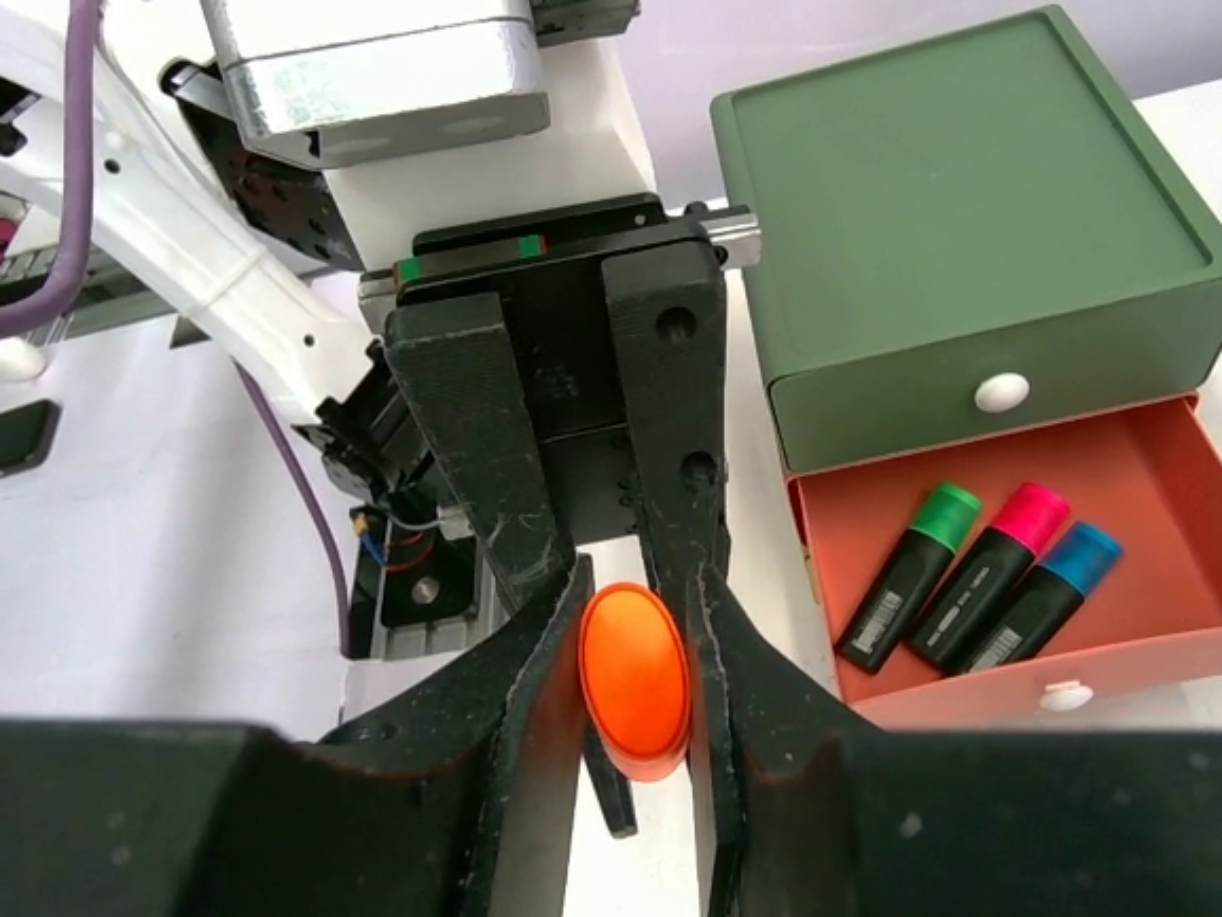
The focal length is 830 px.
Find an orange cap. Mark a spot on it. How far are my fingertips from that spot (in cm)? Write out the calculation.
Where the fingertips would meet: pixel (643, 579), depth ≈ 14.9 cm
Orange cap: pixel (638, 674), depth ≈ 11.6 cm
Forward = object depth − fingertip depth = 11.6 − 14.9 = -3.3 cm
Right of the fingertips ≈ 0.1 cm
Down from the fingertips ≈ 1.0 cm
Total distance = √(forward² + right² + down²) = √((-3.3)² + 0.1² + 1.0²) = 3.4 cm
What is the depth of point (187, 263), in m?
0.42
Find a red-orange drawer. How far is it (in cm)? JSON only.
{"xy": [1206, 536], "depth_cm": 38.4}
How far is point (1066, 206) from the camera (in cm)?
34.3
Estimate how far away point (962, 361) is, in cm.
32.8
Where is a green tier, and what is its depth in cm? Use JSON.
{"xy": [977, 198], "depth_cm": 35.7}
